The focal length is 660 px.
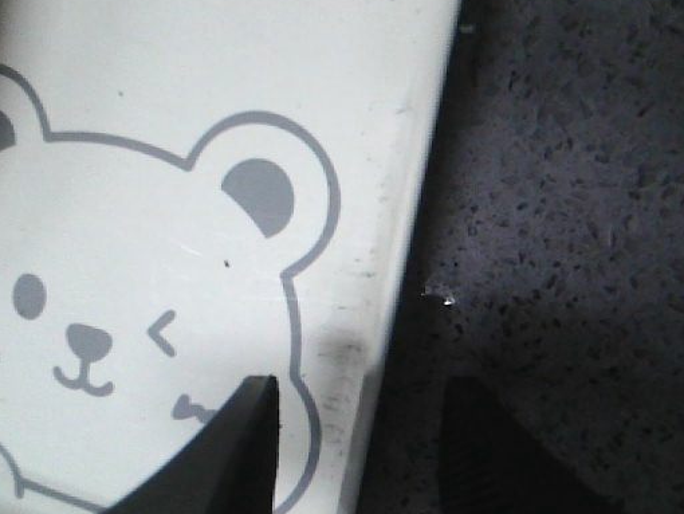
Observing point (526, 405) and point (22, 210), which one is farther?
point (22, 210)

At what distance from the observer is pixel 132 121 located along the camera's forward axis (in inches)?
5.77

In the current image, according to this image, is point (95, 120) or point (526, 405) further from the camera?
point (95, 120)

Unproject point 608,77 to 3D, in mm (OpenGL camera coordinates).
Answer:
(48, 33, -120)

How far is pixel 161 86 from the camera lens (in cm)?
14.4

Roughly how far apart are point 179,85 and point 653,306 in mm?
104

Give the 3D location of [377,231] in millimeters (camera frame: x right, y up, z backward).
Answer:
(7, 5, -132)

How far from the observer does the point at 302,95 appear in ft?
0.442

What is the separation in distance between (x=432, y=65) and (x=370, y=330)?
5.3 centimetres

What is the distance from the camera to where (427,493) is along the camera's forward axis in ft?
0.447

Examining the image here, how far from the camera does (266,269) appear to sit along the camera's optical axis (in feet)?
0.458

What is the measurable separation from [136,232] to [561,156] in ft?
0.297

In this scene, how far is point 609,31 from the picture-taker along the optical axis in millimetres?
119

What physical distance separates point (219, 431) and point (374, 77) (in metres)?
0.073

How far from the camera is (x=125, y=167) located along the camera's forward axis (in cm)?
14.8

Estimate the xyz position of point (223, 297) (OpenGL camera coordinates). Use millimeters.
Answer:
(-25, -9, -143)

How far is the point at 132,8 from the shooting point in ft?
0.475

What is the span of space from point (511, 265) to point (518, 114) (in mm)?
29

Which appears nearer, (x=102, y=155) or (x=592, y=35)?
(x=592, y=35)

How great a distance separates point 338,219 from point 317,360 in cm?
3.0

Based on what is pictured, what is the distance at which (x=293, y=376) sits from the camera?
14.0 cm
